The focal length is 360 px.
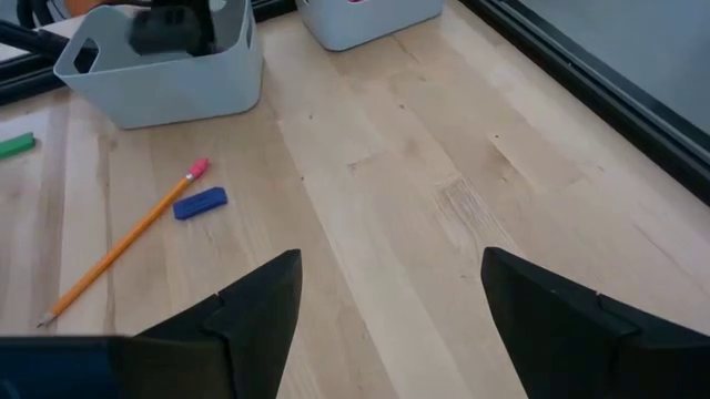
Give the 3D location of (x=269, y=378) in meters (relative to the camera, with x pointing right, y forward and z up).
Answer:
(-0.019, 0.078, -0.039)

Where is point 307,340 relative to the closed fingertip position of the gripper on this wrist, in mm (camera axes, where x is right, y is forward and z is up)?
(-47, 161, -87)

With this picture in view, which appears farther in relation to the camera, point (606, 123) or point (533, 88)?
point (533, 88)

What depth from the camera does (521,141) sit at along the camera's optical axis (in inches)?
13.90

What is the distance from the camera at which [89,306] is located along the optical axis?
0.301m

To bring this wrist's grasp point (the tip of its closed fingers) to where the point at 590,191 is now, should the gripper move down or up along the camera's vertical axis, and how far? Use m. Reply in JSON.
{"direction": "up", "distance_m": 0.028}

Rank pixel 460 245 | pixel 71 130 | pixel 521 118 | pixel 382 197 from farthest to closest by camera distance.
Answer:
pixel 71 130 > pixel 521 118 > pixel 382 197 > pixel 460 245

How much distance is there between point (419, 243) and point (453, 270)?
0.036m

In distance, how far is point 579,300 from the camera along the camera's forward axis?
0.230 feet

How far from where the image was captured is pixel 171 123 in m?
0.418

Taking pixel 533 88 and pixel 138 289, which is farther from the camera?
pixel 533 88

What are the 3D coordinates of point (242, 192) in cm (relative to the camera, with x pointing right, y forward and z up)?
(-11.2, 35.3, 0.9)

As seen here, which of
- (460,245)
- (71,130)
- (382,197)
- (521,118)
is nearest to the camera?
(460,245)

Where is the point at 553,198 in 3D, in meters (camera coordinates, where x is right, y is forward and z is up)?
(0.174, 0.315, 0.002)

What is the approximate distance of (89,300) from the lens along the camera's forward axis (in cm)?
30.4

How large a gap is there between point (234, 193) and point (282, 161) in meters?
0.057

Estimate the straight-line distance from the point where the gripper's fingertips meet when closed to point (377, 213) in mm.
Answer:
216

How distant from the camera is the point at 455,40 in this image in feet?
1.479

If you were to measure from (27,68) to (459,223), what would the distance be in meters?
0.593

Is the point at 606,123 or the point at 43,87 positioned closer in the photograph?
the point at 606,123

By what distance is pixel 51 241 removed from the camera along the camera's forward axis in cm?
34.2

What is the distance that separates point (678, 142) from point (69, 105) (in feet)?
2.205

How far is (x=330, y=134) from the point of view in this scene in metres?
0.384

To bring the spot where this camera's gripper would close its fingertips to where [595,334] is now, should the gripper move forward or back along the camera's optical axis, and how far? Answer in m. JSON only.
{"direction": "back", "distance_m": 0.047}

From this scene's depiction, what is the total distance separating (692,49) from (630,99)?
1.909 metres

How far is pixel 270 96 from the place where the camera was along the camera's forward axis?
0.428 meters

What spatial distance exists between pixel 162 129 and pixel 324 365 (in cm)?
32.6
